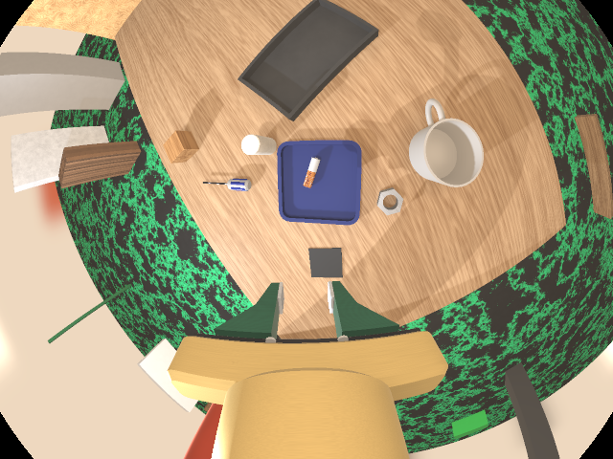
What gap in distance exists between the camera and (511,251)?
1.019 ft

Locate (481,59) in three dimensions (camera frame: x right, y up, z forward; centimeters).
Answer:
(31.3, 30.5, 22.3)

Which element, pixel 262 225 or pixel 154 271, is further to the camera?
pixel 154 271

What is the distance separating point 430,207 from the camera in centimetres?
33.7

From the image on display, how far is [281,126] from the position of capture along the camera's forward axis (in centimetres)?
35.7

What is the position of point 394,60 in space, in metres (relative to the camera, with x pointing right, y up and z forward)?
(0.146, 0.282, 0.274)

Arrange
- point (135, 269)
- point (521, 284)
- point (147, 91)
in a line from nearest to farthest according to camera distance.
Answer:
point (147, 91)
point (521, 284)
point (135, 269)

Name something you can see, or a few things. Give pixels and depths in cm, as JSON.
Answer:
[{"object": "tray", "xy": [328, 184], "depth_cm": 36.7}, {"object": "battery", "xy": [311, 172], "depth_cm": 35.3}, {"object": "tile", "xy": [326, 262], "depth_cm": 41.2}, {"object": "screwdriver", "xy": [236, 184], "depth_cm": 38.6}, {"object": "cylinder", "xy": [258, 144], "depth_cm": 30.6}, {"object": "nut", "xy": [395, 207], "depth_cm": 34.0}]

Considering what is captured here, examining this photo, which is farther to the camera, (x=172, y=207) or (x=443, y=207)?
(x=172, y=207)

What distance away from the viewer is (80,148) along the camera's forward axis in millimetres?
917

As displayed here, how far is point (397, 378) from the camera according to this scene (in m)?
0.069

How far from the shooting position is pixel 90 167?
3.495 ft

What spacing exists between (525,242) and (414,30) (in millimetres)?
459

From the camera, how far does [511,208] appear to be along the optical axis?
29.1 centimetres

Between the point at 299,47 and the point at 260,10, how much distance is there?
0.475 feet

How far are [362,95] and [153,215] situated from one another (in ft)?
6.359

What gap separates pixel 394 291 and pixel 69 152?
1958 mm

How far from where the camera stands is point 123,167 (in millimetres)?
1429
